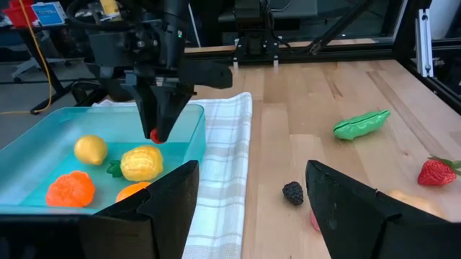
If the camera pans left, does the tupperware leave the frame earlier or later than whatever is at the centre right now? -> Later
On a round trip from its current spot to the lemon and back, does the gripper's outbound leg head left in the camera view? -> Yes
